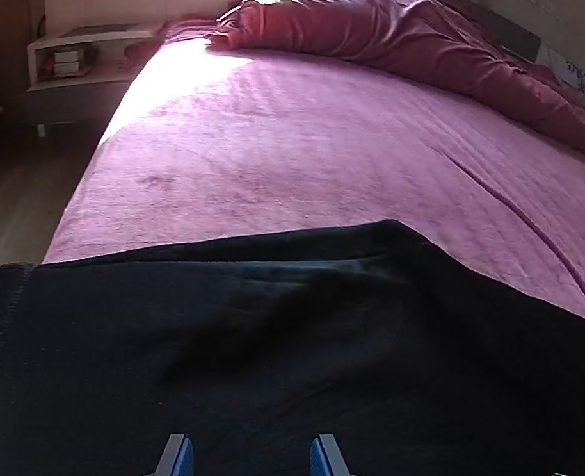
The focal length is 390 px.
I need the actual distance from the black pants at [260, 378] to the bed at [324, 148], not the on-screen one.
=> 33.8 centimetres
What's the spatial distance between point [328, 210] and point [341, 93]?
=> 43.7 centimetres
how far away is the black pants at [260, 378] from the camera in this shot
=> 20.3 centimetres
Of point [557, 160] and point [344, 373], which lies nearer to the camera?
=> point [344, 373]
